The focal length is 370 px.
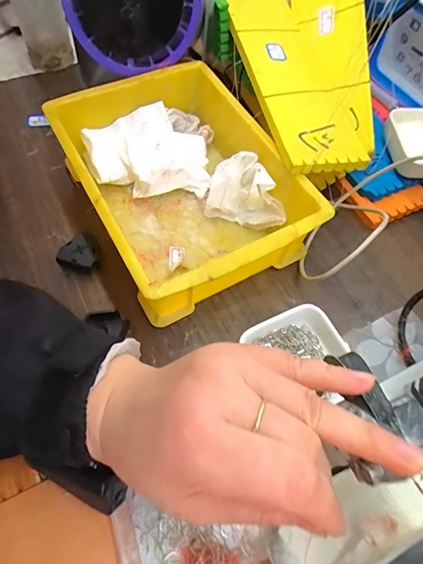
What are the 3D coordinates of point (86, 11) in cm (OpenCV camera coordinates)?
(-13.4, -29.0, 40.2)

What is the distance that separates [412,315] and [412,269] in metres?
0.057

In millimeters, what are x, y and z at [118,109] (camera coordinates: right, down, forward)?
(-100, -185, 403)

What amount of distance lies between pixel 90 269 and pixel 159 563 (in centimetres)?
24.0

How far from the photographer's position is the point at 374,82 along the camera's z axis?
479 mm

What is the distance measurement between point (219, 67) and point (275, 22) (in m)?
0.080

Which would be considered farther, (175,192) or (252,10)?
(252,10)

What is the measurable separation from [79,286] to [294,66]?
320 mm

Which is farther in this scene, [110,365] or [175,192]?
[175,192]

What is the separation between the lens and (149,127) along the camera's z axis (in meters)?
0.405

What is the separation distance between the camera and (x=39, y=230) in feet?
1.285

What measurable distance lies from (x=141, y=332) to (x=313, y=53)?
35.3 centimetres

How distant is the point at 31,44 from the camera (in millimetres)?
483

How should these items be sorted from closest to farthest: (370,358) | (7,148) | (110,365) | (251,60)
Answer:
(110,365) → (370,358) → (251,60) → (7,148)

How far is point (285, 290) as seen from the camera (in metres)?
0.369

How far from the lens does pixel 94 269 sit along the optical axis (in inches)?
14.20

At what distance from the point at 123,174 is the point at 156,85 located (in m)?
0.103

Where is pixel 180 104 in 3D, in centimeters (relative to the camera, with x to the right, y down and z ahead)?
(-3.6, -20.4, 43.2)

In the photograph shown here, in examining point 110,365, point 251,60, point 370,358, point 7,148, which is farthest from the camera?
point 7,148

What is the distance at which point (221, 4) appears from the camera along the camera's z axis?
420 mm

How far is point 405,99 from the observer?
486 mm

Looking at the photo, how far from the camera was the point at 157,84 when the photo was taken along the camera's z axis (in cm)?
40.2

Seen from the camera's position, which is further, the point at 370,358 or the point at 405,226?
the point at 405,226
